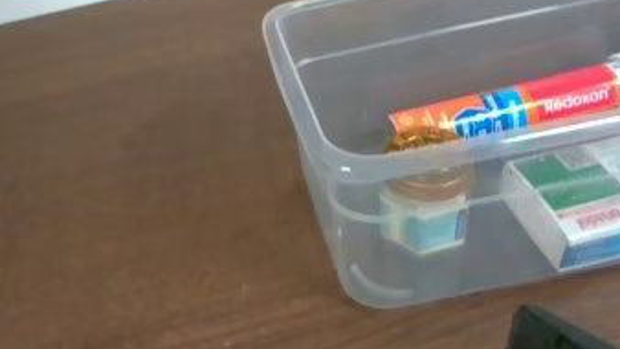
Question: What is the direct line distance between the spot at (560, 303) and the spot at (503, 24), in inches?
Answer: approximately 6.0 in

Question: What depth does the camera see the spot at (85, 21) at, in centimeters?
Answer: approximately 53.1 cm

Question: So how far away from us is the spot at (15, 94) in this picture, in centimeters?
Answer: approximately 44.7 cm

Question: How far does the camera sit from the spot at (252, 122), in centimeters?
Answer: approximately 39.2 cm

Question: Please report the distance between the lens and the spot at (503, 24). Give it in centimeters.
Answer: approximately 34.3 cm

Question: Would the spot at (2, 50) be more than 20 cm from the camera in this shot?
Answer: yes

